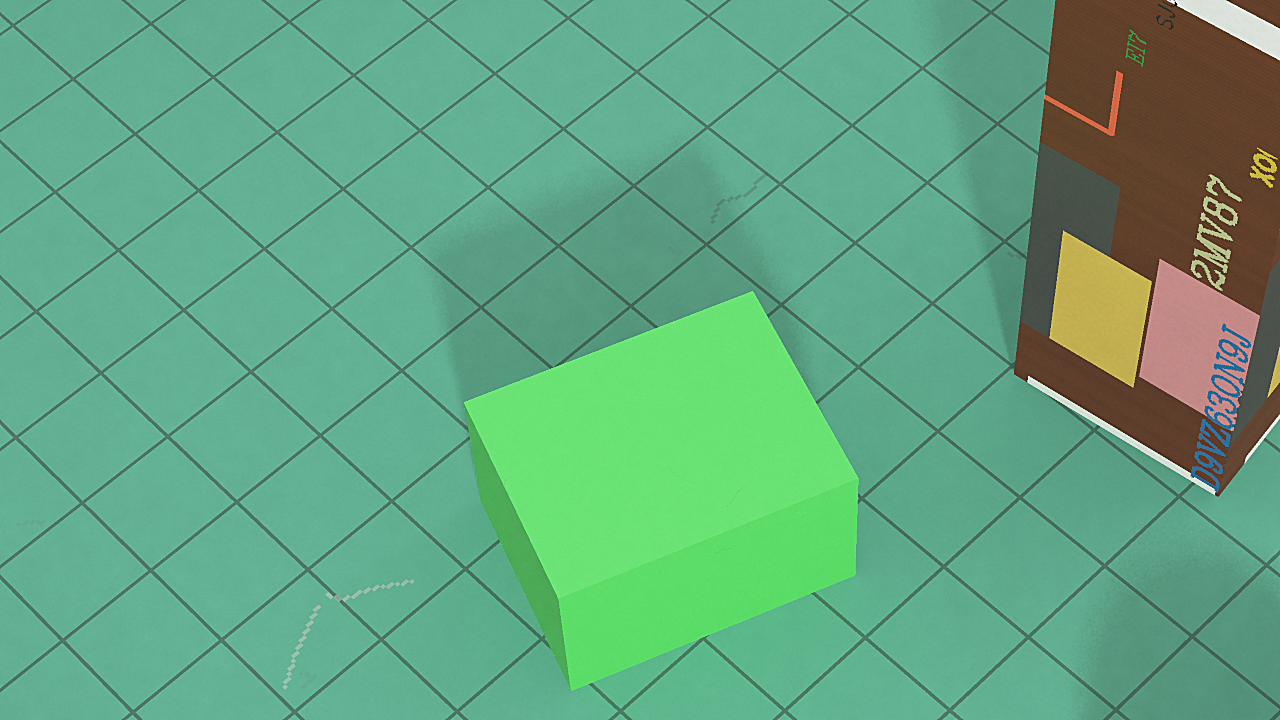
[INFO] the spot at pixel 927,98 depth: 47.0cm
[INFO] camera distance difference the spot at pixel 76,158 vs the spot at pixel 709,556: 7.0cm
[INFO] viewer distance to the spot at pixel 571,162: 46.6cm
